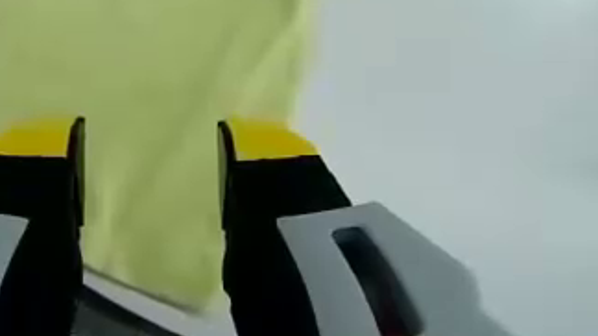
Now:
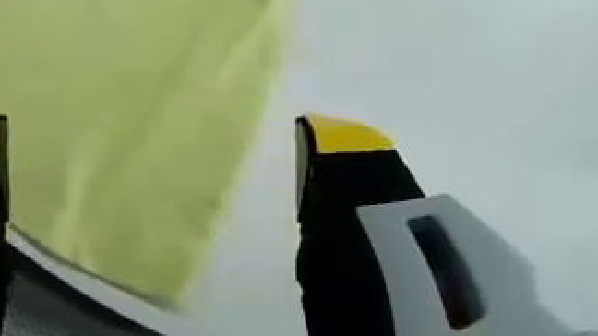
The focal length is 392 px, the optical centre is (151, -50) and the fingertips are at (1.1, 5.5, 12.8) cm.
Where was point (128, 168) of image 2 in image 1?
[160, 179]
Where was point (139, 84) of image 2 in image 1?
[168, 92]
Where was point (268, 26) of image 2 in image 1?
[295, 37]
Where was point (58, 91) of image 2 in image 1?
[84, 97]
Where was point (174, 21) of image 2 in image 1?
[201, 30]
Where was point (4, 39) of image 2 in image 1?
[27, 43]
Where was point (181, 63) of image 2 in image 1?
[210, 71]
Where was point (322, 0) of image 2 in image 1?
[345, 11]
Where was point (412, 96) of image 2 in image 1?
[427, 107]
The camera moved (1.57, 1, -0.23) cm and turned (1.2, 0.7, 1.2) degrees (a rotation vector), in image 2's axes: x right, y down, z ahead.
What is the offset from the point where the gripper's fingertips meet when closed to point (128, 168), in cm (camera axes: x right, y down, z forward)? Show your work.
In image 1: (160, 179)
Lens distortion: too large to triangulate
Depth by eye ≈ 17.4 cm
Right of the camera ≈ -1.2 cm
Down from the camera ≈ 11.0 cm
From the fingertips = (right, down, depth) - fingertips = (-1.2, 11.0, 17.4) - (1.1, 5.5, 12.8) = (-2.3, 5.5, 4.6) cm
Between the fingers? no
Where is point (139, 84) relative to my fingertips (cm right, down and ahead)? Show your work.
In image 1: (168, 92)
Lens distortion: too large to triangulate
Depth by eye ≈ 21.2 cm
Right of the camera ≈ -0.7 cm
Down from the camera ≈ 7.6 cm
From the fingertips = (right, down, depth) - fingertips = (-0.7, 7.6, 21.2) - (1.1, 5.5, 12.8) = (-1.8, 2.1, 8.4) cm
Between the fingers? no
